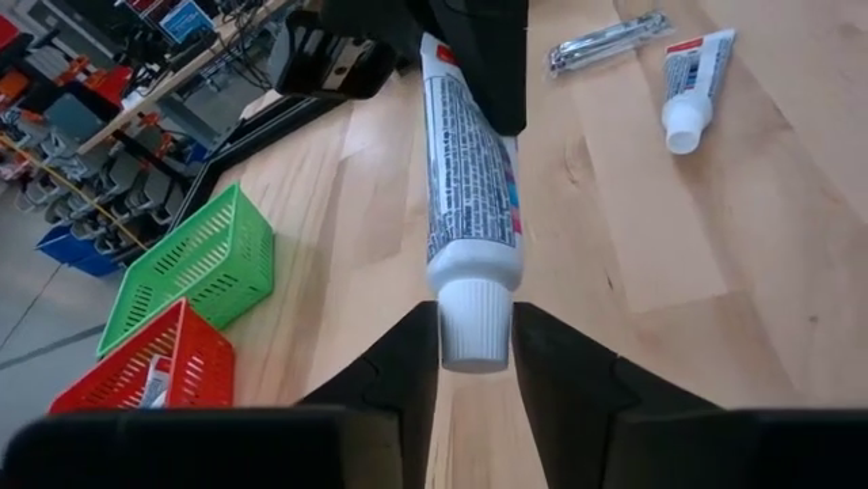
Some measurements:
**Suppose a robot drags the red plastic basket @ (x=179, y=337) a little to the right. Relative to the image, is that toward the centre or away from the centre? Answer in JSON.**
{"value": "toward the centre"}

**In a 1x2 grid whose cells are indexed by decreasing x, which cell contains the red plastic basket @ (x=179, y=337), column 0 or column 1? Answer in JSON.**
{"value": "column 1"}

